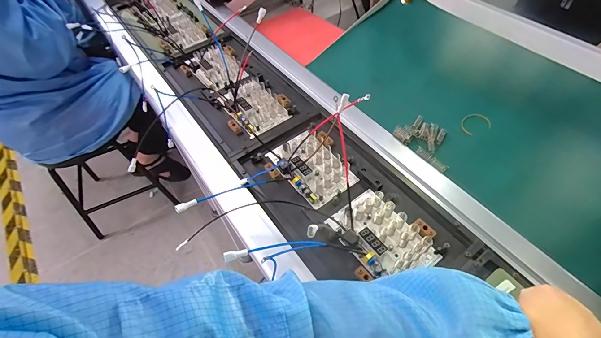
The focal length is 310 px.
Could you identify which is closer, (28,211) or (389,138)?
(389,138)

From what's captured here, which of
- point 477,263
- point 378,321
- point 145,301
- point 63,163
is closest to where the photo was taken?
point 145,301

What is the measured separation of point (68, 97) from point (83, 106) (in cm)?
4.3

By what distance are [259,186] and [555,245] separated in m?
0.43

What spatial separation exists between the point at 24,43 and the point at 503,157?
3.175ft

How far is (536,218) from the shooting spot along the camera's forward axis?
44.5 cm

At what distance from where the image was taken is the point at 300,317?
0.25 meters

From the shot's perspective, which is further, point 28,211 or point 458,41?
point 28,211

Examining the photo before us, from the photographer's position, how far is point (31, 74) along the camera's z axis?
0.76 meters

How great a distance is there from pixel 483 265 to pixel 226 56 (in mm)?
603

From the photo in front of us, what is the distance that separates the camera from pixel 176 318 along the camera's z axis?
8.50 inches

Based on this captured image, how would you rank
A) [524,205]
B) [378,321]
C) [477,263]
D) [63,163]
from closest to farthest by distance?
[378,321]
[477,263]
[524,205]
[63,163]

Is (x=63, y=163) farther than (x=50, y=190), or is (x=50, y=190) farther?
(x=50, y=190)

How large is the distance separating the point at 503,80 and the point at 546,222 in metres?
0.24

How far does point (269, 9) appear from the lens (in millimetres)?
1068

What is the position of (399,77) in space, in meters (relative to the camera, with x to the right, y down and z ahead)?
(0.188, -0.174, 0.594)

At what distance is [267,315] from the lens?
25.4cm

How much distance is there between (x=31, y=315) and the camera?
164mm

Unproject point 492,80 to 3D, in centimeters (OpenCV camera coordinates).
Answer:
(33.0, -15.2, 53.7)

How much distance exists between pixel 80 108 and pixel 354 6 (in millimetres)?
894

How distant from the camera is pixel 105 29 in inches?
26.49

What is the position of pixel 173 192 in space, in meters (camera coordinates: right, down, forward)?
(-0.539, 0.102, 1.329)

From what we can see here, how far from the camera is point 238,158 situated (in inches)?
20.56
